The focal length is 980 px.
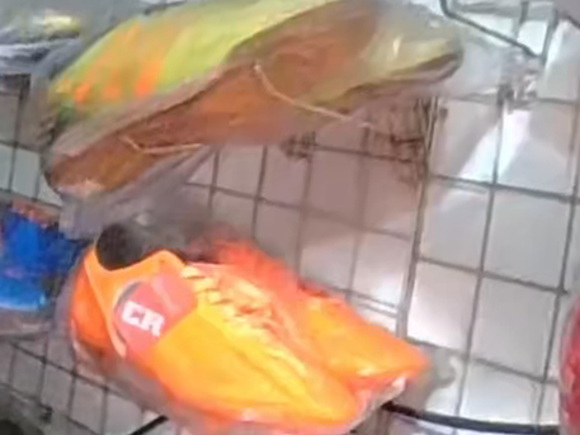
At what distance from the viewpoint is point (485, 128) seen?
26.78 inches

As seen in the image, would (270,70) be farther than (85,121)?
No

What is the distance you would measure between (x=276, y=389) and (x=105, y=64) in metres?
0.23

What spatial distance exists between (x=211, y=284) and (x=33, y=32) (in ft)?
0.79

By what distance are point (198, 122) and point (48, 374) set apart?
1.559 feet

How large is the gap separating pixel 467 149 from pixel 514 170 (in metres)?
0.04

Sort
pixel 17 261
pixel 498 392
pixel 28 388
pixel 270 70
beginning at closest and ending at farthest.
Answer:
pixel 270 70 → pixel 498 392 → pixel 17 261 → pixel 28 388

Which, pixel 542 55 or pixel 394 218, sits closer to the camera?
pixel 542 55

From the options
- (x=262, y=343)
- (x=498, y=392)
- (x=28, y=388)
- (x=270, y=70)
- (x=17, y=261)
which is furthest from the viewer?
(x=28, y=388)

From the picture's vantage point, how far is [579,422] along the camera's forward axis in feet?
1.47

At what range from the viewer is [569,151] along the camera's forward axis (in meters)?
0.64

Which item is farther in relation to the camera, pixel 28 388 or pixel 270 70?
pixel 28 388

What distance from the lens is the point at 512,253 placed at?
67.0 cm

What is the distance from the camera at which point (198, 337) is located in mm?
627

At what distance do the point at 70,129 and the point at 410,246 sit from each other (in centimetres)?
25.7

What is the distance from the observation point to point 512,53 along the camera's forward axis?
66.0 centimetres

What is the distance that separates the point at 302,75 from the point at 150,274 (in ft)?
0.57

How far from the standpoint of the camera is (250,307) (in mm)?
651

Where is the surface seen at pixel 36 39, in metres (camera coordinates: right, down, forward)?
(-0.188, -0.132, 0.710)

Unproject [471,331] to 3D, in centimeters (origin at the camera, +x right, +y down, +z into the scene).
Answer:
(12.4, 7.8, 68.7)

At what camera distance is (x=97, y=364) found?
0.68 metres

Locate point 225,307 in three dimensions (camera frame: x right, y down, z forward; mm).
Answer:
(-42, 58, 632)

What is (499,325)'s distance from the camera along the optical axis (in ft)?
2.22
